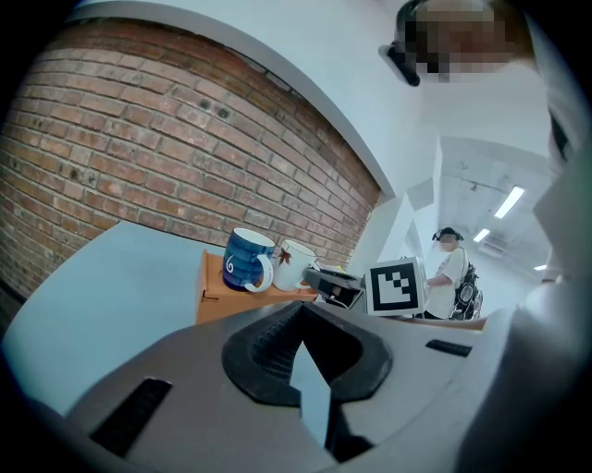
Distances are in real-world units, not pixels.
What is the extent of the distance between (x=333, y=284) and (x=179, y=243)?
1.478ft

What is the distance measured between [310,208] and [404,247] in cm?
202.3

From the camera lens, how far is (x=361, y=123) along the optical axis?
47.8 cm

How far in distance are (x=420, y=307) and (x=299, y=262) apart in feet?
0.629

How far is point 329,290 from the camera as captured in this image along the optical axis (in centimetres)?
20.6

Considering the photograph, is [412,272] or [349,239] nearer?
[412,272]

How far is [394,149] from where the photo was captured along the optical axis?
0.671m

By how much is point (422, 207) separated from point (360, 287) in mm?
1307

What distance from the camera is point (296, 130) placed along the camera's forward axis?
1.590 ft

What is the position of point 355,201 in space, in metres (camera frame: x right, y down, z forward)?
(0.363, -0.210, 0.827)

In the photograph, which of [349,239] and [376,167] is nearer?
[376,167]

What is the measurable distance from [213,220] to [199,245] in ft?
0.320

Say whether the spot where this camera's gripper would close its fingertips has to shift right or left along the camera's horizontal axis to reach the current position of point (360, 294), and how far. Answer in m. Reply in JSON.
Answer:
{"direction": "right", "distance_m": 0.071}

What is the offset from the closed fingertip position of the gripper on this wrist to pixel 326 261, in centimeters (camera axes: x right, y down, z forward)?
(16.9, 11.4, 74.3)

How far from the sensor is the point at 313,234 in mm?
717

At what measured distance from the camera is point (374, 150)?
1.882 ft

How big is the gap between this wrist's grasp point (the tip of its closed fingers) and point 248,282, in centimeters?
12.4

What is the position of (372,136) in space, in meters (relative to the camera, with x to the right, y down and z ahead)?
(0.356, -0.474, 0.538)

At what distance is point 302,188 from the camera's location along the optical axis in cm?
59.2

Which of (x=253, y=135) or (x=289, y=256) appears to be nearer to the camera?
(x=289, y=256)

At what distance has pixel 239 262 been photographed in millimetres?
188

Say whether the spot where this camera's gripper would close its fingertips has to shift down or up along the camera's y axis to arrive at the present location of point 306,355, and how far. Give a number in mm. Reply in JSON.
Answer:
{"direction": "down", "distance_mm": 164}

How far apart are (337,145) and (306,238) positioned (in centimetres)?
49.8

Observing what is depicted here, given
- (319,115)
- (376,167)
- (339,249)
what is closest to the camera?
(319,115)

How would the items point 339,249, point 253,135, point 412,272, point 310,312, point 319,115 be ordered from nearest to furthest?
1. point 310,312
2. point 412,272
3. point 253,135
4. point 319,115
5. point 339,249

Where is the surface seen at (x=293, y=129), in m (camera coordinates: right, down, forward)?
(-0.016, -0.421, 0.478)

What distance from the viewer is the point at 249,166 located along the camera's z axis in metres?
0.447
